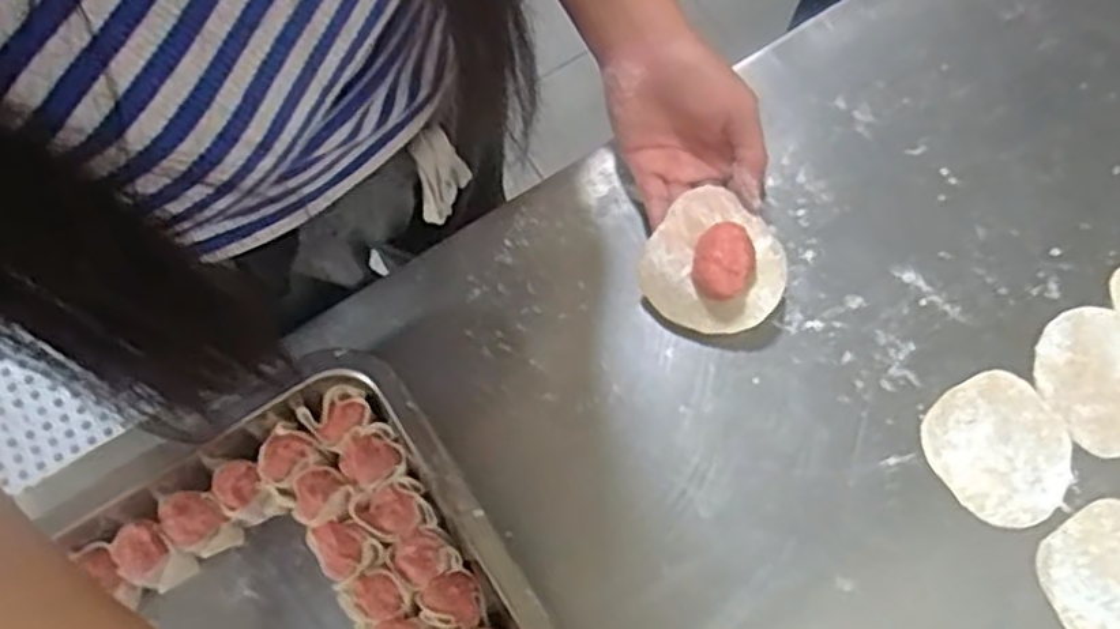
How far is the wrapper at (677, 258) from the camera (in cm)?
50.7
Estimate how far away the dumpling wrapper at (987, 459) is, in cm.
51.8
